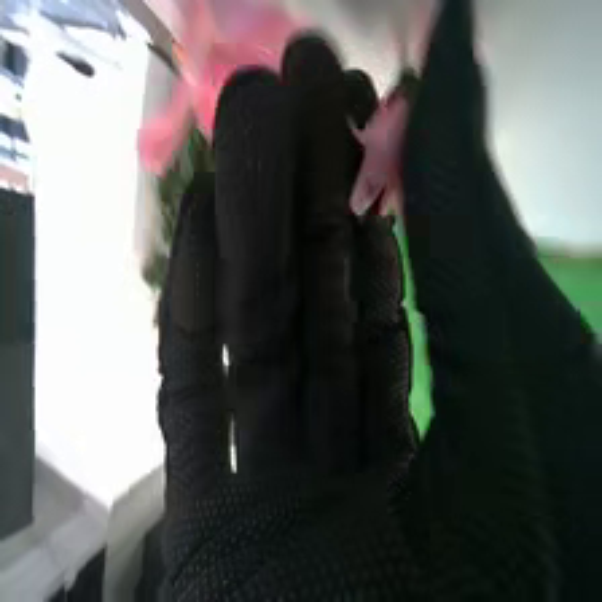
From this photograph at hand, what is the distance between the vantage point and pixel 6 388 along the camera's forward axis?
0.526m

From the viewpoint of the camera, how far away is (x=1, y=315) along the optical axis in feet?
1.690

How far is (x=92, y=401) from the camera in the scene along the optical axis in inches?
108.01

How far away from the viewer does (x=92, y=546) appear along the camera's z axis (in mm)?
2748

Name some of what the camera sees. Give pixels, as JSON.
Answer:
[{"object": "pink flowers", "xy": [229, 60]}, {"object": "pink petal", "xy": [382, 154]}]

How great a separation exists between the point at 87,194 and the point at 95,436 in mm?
1261

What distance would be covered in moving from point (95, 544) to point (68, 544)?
0.690ft

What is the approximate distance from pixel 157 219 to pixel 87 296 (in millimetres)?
677

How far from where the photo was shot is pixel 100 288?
8.535ft

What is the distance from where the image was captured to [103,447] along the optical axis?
2.828 m

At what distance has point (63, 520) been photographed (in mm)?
2834

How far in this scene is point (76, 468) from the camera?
286.1 centimetres

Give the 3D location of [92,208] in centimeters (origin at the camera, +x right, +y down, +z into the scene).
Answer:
(-173.0, -41.9, 246.7)

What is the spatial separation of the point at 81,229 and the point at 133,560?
185.8 cm

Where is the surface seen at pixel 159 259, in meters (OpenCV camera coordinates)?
(-1.351, -0.210, 2.840)
